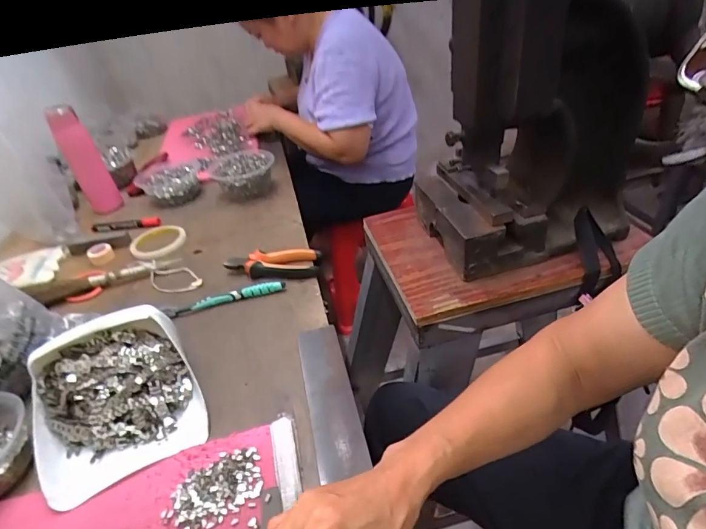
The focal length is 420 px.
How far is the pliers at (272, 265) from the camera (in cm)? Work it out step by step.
Edge pixels: (223, 264), (318, 265)
True size parallel to the image plane ≈ 14.8 cm
Apparent size = √((318 - 223)² + (265 - 264)²) = 95 px
Distance from the camera = focal length · true size / apparent size = 420 · 14.8 / 95 = 65.4 cm
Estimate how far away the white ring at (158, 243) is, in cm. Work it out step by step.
Edge pixels: (130, 252), (186, 233)
True size parallel to the image plane ≈ 11.0 cm
Apparent size = √((186 - 130)² + (252 - 233)²) = 59 px
Distance from the camera = focal length · true size / apparent size = 420 · 11.0 / 59 = 78.3 cm
